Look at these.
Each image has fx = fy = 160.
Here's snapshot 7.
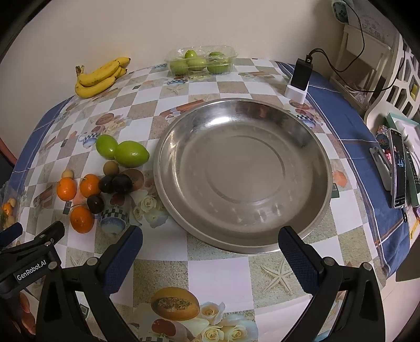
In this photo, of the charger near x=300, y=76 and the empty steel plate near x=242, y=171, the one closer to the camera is the empty steel plate.
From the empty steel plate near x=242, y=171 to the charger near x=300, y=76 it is 26 cm.
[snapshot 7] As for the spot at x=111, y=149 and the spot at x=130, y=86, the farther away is the spot at x=130, y=86.
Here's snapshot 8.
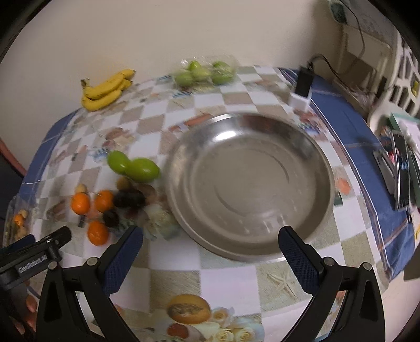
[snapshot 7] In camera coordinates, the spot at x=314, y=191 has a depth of 18 cm.
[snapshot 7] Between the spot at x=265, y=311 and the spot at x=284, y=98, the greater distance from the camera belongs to the spot at x=284, y=98.
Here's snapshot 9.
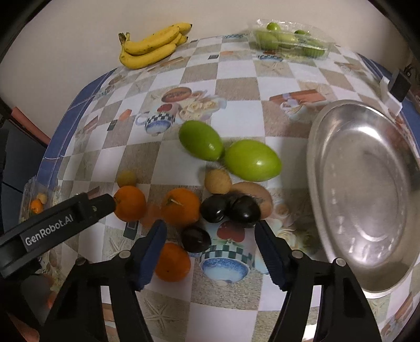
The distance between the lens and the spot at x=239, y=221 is 13 cm.
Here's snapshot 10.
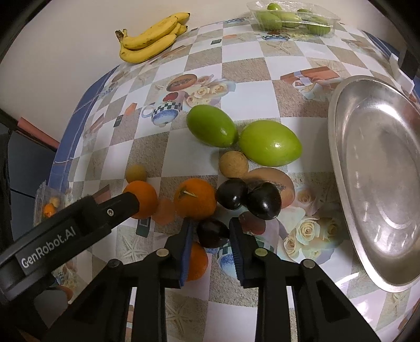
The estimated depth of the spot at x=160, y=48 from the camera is 28 cm.
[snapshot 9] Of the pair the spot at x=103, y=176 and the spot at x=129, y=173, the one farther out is the spot at x=103, y=176.
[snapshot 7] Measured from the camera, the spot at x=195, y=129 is 24 cm away.
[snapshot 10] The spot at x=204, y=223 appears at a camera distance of 12 cm.
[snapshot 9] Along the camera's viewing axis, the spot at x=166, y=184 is 18 cm out.
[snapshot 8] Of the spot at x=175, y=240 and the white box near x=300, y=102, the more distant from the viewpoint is the white box near x=300, y=102.
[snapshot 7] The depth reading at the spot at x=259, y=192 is 20 cm.
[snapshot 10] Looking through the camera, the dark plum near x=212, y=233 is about 12 cm away.
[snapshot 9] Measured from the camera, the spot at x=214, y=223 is 14 cm away.
